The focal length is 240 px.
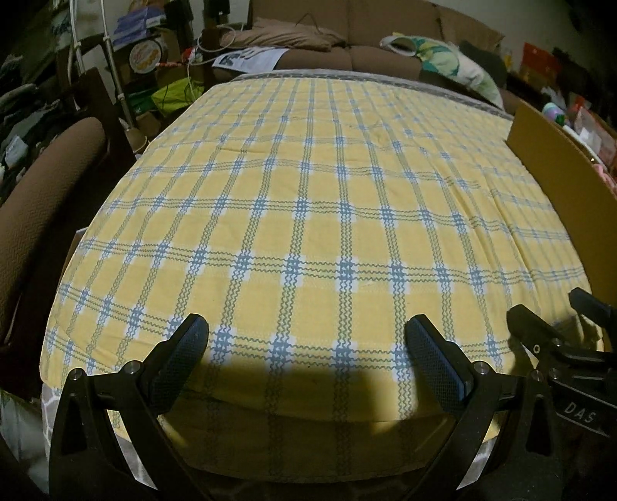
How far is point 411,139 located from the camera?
0.719 ft

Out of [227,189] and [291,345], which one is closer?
[291,345]

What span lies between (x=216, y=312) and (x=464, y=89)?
1191 millimetres

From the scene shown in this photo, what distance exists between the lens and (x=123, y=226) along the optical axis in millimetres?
150

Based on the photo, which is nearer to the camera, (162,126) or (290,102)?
(290,102)

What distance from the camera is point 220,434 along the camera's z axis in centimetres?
7.7

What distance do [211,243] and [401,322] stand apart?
0.383 feet

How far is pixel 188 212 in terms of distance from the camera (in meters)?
0.15

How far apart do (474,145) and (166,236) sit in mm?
358

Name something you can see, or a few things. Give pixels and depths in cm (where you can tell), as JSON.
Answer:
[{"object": "brown chair", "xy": [42, 208]}, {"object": "tabletop", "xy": [308, 215], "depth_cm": 15.1}]

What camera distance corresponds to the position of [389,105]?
285 mm

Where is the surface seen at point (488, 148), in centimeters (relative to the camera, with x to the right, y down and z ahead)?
(25.6, -14.1, 24.0)

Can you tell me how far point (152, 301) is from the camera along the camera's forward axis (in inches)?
4.52

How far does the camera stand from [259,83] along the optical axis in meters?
0.36

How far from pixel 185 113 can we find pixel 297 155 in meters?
0.23

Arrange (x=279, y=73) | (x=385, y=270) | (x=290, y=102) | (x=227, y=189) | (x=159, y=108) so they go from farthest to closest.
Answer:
1. (x=159, y=108)
2. (x=279, y=73)
3. (x=290, y=102)
4. (x=227, y=189)
5. (x=385, y=270)

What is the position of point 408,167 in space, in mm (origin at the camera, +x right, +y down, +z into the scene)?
(88, -71, 185)

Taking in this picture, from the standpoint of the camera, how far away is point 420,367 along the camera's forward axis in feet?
0.28
